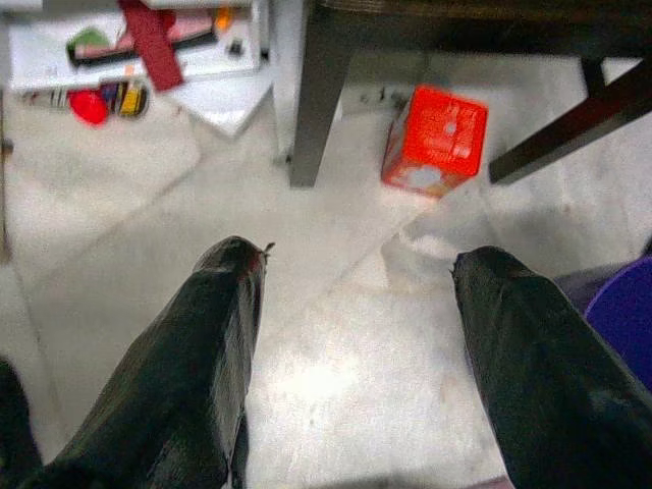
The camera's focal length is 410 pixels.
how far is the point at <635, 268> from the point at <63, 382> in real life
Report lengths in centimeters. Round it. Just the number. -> 75
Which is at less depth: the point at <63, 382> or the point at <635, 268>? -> point at <635, 268>
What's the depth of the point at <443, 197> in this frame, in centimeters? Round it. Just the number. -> 70
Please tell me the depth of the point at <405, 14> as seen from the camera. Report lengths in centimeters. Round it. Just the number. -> 24
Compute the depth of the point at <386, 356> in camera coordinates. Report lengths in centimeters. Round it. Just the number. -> 66
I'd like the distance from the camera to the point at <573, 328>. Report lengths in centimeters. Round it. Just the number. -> 7
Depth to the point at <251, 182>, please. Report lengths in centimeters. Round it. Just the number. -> 66
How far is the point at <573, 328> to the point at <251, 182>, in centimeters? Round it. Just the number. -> 62
